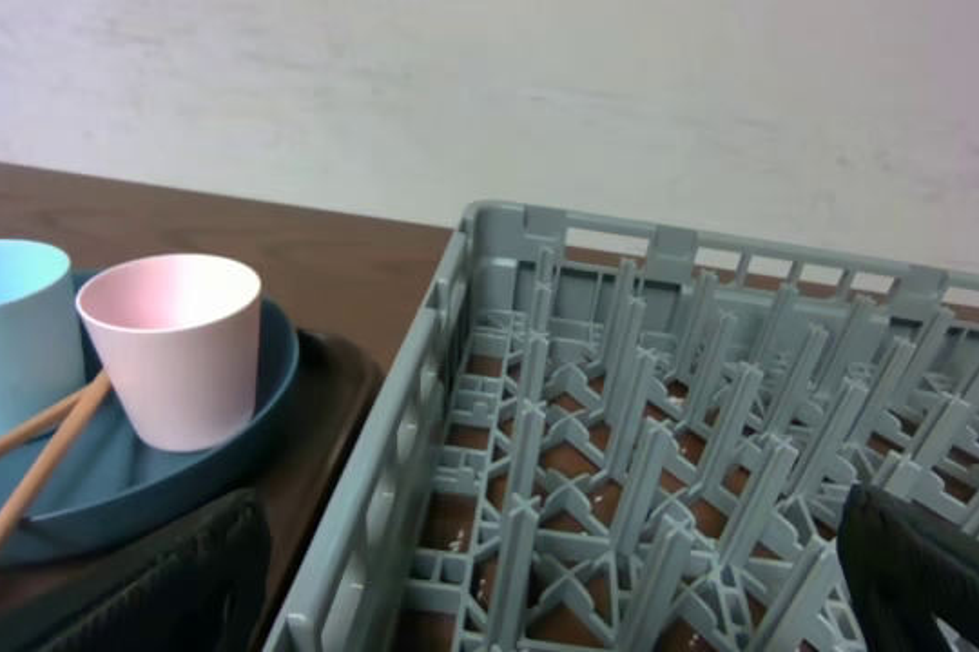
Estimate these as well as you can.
[request] How far should the end effector advance along its axis to be level with the brown tray at pixel (338, 381)?
(A) 436 mm
(B) 245 mm
[reply] (B)
[request] Hey, is the light blue plastic cup at pixel (24, 343) within 370 mm of your fingertips right now?
(A) Yes
(B) No
[reply] (A)
[request] Work out how far left or right the brown tray at pixel (338, 381) is from the claw.
(A) 128 mm left
(B) 128 mm right
[reply] (A)
